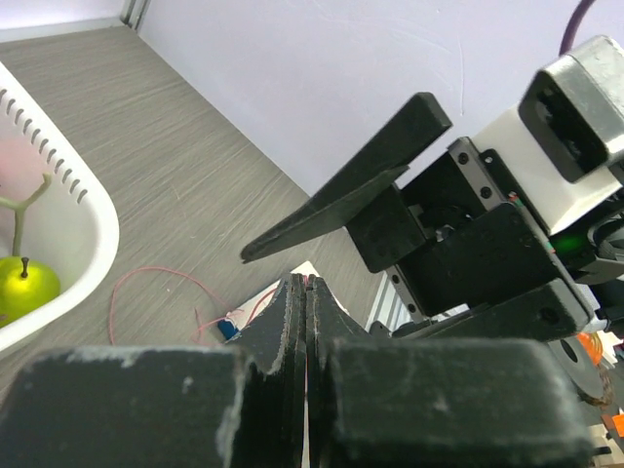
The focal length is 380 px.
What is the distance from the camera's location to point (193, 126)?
2.256 feet

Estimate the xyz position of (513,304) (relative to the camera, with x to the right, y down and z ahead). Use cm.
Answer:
(8.4, 2.9, 15.9)

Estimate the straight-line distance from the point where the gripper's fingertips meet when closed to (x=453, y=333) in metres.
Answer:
0.074

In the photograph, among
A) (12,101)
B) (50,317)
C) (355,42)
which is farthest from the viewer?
(355,42)

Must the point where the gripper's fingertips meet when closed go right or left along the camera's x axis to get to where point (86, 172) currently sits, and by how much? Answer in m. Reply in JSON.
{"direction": "left", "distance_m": 0.200}

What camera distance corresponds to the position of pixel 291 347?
7.9 centimetres

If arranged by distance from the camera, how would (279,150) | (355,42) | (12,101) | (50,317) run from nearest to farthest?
(50,317)
(12,101)
(355,42)
(279,150)

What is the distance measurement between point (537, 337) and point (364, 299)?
1.875 ft

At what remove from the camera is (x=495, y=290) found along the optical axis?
0.181 metres

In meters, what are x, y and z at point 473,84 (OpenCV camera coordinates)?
(0.263, -0.248, 0.622)

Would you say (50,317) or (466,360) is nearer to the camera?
(466,360)

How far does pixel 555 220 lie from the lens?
0.540 feet

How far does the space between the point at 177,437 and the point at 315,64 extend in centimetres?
73.9

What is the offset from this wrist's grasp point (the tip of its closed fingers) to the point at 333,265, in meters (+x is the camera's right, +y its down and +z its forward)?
(0.043, 0.037, 0.570)

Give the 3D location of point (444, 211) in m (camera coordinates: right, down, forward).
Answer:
(0.070, -0.013, 0.204)

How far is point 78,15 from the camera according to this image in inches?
25.87

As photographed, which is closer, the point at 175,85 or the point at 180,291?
the point at 180,291

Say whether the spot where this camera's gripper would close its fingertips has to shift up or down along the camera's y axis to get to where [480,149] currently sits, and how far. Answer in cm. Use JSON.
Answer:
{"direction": "up", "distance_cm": 6.0}

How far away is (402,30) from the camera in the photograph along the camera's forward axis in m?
0.617

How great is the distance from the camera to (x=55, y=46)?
593 mm

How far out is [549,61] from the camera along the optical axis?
0.569 meters

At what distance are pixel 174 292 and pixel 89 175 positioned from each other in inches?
7.91

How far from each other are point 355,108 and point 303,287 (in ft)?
2.108

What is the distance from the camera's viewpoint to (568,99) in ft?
0.441

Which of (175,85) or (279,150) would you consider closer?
(175,85)

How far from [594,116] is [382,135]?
0.085 metres

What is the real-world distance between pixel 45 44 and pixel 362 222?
634mm
